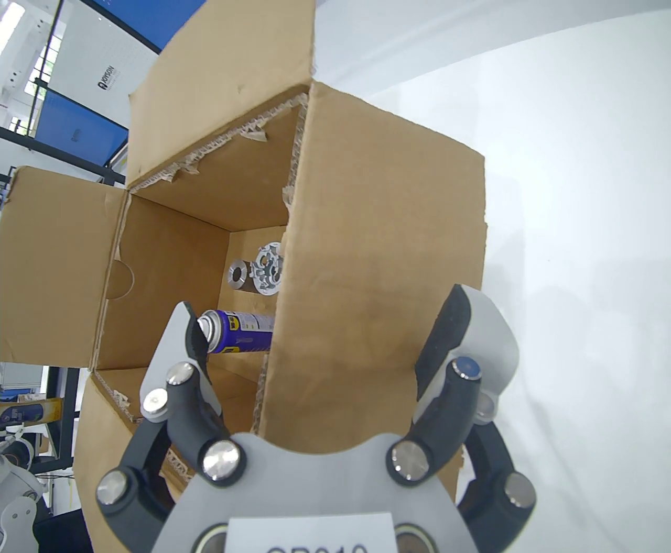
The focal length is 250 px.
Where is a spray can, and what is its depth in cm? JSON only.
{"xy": [239, 331], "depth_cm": 25.7}
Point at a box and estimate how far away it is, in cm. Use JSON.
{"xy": [382, 225], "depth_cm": 13.2}
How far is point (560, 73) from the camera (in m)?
0.187
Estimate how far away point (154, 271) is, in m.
0.338
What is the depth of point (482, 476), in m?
0.070
